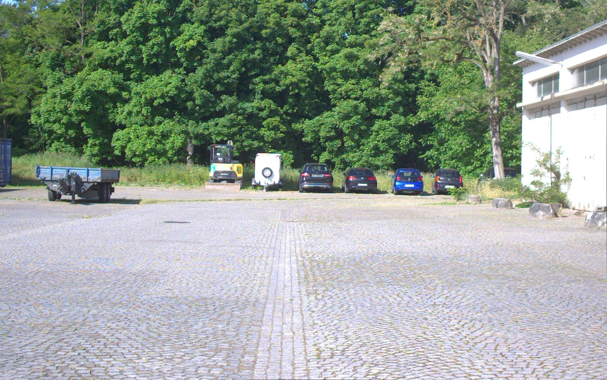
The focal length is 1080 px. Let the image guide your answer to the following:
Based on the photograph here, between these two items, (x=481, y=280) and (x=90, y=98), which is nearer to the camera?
(x=481, y=280)

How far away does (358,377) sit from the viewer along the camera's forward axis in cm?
799

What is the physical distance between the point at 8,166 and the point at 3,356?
51.2 metres

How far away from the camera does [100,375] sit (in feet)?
25.8

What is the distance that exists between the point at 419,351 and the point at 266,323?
2.27m

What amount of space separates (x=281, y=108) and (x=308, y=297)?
195 ft

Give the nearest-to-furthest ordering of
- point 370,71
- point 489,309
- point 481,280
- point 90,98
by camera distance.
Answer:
point 489,309, point 481,280, point 90,98, point 370,71

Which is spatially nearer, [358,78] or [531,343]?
[531,343]

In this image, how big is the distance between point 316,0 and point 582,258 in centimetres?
5951

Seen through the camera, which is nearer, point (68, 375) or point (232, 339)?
point (68, 375)

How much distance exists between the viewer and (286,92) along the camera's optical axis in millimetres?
73086

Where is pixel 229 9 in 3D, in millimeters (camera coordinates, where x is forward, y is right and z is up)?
(72096, -4790, 11671)

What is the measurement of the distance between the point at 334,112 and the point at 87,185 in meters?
33.8

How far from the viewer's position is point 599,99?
34.5m

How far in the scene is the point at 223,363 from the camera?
8530mm

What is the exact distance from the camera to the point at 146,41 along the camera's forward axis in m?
73.0

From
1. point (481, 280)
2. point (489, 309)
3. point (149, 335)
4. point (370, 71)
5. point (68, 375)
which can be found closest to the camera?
point (68, 375)

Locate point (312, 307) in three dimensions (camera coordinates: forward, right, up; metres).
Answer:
(12.02, 0.12, -1.33)

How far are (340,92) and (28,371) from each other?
229 feet

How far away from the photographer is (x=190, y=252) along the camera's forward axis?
1838 cm

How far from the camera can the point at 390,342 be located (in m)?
9.48

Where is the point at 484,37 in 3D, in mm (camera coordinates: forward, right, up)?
(49599, 8385, 6741)

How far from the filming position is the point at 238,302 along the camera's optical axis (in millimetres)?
12187
